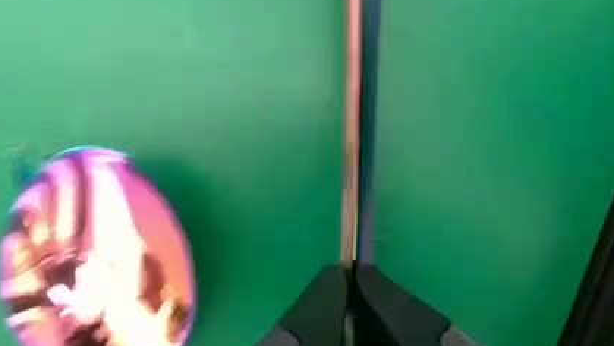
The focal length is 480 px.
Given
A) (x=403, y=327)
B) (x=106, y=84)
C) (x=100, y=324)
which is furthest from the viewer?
(x=106, y=84)

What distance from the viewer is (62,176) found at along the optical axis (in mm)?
98

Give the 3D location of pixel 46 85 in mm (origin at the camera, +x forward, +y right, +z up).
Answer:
(121, -66, 22)

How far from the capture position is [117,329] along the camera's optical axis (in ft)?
0.322

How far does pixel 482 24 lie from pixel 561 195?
50mm

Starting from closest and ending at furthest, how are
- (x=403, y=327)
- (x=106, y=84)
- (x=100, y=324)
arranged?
(x=403, y=327) → (x=100, y=324) → (x=106, y=84)

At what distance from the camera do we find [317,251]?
0.408 feet

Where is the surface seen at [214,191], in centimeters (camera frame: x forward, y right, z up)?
(12.3, -2.4, -0.5)

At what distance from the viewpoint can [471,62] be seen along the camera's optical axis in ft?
0.408

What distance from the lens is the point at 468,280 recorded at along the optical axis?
0.126 meters

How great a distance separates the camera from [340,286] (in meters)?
0.090

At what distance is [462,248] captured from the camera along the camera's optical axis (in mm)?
126

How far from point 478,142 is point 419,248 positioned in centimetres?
3.2

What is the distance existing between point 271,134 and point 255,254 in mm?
32

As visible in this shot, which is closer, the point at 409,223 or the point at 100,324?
the point at 100,324

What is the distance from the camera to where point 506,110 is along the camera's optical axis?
12.5cm

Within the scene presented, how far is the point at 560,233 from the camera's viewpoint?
0.127m

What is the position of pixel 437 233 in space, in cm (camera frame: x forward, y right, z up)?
(12.5, 3.4, -1.6)

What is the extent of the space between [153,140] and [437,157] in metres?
0.074

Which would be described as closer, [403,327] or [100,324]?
[403,327]

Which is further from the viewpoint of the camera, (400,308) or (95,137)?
(95,137)

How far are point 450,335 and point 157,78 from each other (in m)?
0.092

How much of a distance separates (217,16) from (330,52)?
3.0 centimetres
